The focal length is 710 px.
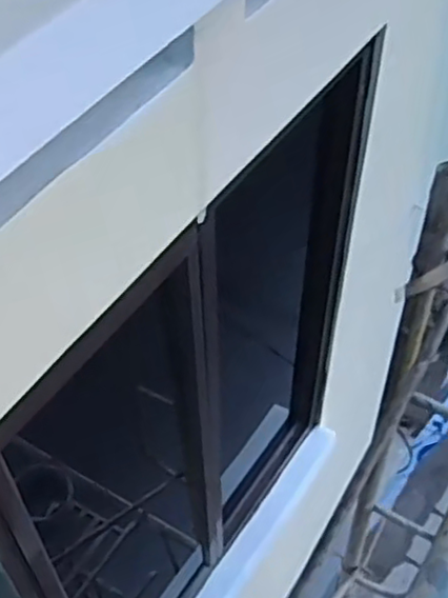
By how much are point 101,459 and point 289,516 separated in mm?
981

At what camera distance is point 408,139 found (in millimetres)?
1999

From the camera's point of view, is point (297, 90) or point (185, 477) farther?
point (185, 477)

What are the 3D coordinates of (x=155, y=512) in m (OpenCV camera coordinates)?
(-0.278, 0.869, 2.779)

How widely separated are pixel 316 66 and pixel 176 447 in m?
1.19

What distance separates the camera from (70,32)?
597mm

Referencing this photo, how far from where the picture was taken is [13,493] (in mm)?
868

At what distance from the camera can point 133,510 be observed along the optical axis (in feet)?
9.08

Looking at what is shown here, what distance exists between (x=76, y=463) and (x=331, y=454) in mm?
1109

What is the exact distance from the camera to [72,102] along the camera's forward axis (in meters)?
0.58

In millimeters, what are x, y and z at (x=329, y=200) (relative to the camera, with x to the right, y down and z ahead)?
(222, -203, 1621)

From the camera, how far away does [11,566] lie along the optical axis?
914mm

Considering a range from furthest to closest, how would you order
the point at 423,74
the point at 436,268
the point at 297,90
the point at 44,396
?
the point at 423,74
the point at 297,90
the point at 436,268
the point at 44,396

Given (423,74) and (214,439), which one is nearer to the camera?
(214,439)

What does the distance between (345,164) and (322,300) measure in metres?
0.39

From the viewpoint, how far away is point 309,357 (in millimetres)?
1960

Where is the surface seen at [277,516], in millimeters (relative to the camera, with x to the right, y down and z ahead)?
(158, 643, 2050)

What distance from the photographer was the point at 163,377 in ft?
6.83

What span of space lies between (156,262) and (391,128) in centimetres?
120.7

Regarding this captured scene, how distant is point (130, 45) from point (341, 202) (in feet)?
3.44

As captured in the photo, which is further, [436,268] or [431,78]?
[431,78]

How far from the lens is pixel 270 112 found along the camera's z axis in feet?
5.57

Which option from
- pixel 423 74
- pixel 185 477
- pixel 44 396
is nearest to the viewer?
pixel 44 396
